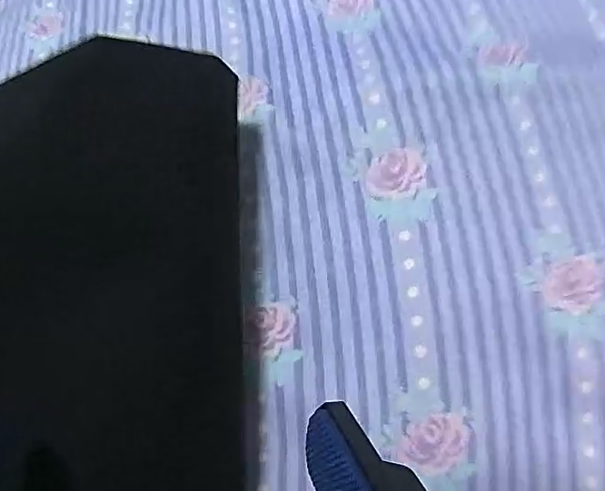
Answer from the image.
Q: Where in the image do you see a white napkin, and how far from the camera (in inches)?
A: There isn't a white napkin in this view.
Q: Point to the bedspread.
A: (549, 43)
